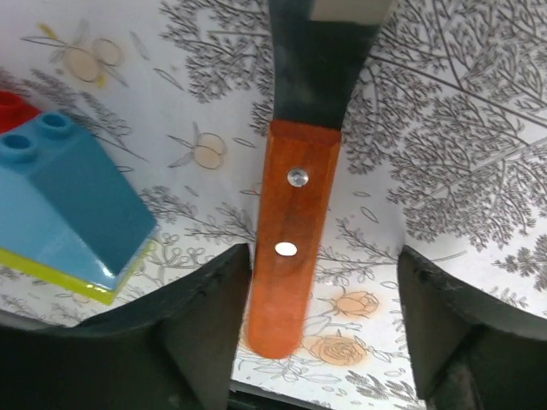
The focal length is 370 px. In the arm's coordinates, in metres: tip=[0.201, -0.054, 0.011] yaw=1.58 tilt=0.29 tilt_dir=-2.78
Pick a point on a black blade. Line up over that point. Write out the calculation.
Black blade: at (326, 23)
Spot straight below the gripper: (321, 252)
Offset right in the picture: about 0.001 m
Offset up in the picture: about 0.083 m
Picture right, in the arm's axes = (cos(yaw), sin(yaw)) = (cos(1.58), sin(1.58)) = (-0.009, 1.000)
Picture up, in the arm's axes = (-sin(yaw), cos(yaw)) = (-1.000, -0.009)
Move = offset right * picture right + offset up * picture up = 0.001 * (-0.009, 1.000) + 0.083 * (-1.000, -0.009) = (-0.083, 0.000) m
New position = tip + move = (0.201, -0.054) + (-0.083, 0.000) = (0.118, -0.054) m
Length of the move = sqrt((-0.083)^2 + 0.000^2) = 0.083 m
Lined up before moving (within 0.02 m)? 0.083 >= 0.02, so no
